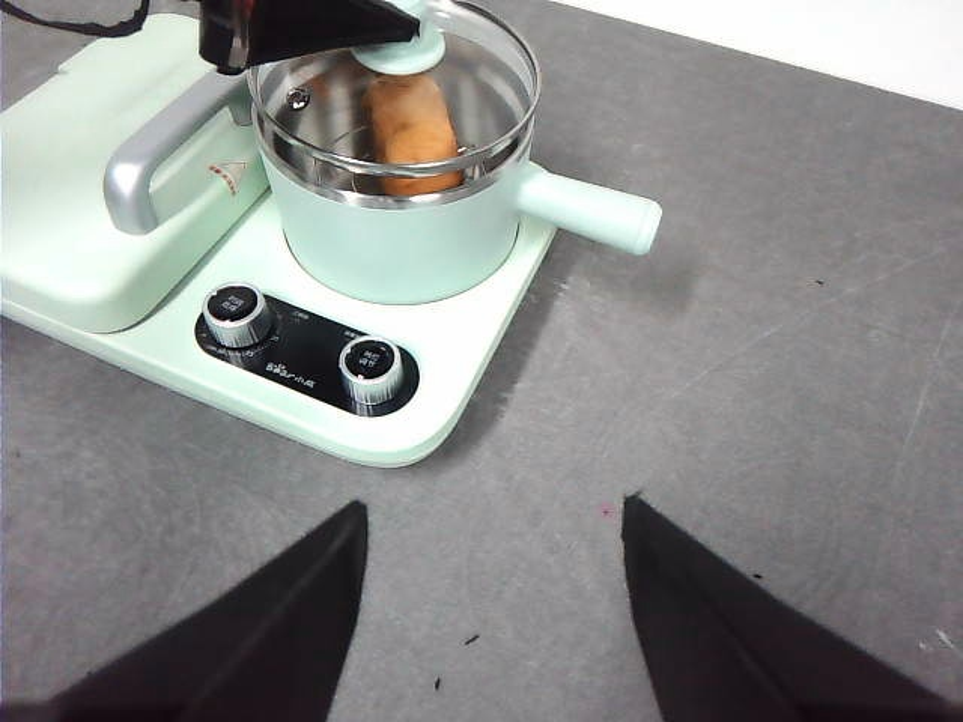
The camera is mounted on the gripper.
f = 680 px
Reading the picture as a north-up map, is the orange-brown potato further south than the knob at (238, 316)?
No

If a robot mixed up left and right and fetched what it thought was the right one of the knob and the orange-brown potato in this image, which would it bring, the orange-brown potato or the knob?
The knob

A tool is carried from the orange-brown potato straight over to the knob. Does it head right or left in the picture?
Left

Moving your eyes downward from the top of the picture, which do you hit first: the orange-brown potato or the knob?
The orange-brown potato

